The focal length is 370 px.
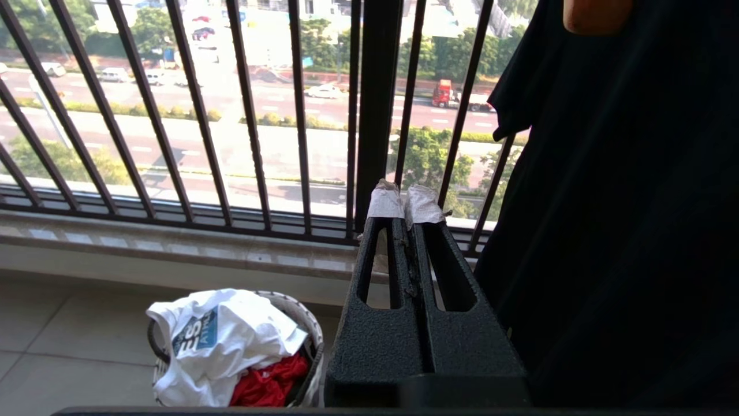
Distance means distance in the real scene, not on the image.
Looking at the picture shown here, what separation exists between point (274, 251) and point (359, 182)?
14.21 inches

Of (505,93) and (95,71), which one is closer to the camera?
(505,93)

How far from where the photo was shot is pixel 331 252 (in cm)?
119.0

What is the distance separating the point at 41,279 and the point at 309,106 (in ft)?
3.98

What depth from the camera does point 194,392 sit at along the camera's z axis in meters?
0.77

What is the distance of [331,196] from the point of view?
1147 millimetres

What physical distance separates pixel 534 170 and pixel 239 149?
30.94 inches

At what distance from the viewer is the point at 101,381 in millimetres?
1133

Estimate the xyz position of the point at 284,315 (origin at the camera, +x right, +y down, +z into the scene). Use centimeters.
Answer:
(-21.6, 27.0, 93.6)

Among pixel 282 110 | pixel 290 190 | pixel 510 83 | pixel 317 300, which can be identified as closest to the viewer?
pixel 510 83

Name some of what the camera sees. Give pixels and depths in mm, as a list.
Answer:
- basket (306,315): 956 mm

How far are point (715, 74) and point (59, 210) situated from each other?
5.080 feet

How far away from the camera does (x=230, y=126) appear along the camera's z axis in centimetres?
98.2

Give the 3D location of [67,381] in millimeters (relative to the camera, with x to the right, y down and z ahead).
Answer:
(-915, 528, 1129)

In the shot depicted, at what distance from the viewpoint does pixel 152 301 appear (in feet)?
4.35

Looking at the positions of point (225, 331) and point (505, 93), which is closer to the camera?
point (505, 93)

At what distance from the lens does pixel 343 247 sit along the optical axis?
1206 millimetres

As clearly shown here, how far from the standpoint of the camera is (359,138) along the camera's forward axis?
973 mm
